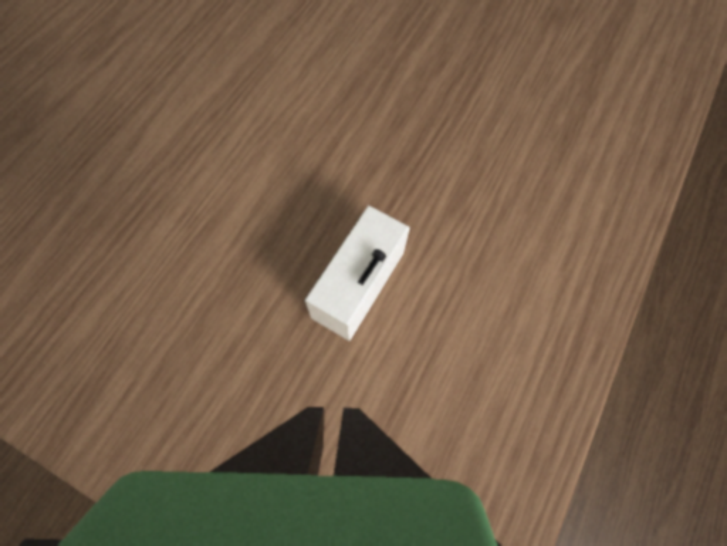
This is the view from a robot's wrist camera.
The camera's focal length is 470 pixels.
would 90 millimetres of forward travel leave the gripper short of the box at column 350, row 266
Yes
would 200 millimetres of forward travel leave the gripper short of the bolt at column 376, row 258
No
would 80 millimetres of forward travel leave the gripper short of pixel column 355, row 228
Yes
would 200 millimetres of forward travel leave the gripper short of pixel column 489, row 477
No
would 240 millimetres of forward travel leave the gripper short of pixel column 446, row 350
No
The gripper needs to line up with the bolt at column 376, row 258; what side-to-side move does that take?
1.3 centimetres to the right
